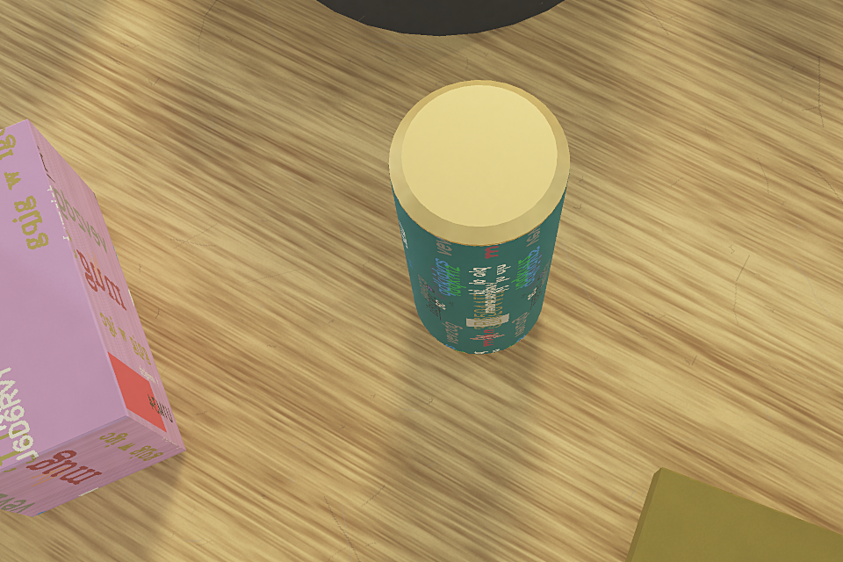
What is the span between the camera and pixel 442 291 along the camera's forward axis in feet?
1.12

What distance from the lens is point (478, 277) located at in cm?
31.7

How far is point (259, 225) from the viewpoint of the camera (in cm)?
43.7

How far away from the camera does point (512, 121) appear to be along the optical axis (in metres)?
0.30

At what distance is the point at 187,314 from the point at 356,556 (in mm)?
122

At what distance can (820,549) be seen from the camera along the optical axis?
1.192 feet

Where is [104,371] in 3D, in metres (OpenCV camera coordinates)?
(-0.107, 0.030, 0.346)

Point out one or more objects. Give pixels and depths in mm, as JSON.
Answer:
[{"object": "can", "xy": [479, 210], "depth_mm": 289}]

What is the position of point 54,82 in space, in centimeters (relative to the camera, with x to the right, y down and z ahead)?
(-16.7, -9.0, 46.5)

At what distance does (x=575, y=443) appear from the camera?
40.1cm

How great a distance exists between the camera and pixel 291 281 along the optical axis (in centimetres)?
42.8

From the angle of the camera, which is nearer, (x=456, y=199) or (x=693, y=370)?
(x=456, y=199)

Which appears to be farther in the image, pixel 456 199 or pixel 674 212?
pixel 674 212

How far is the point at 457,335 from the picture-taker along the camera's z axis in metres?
0.39

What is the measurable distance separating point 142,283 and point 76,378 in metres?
0.09

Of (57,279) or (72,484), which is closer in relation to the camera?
(57,279)

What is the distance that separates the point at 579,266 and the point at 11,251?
0.22 metres

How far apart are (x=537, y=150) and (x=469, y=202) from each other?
2.5cm
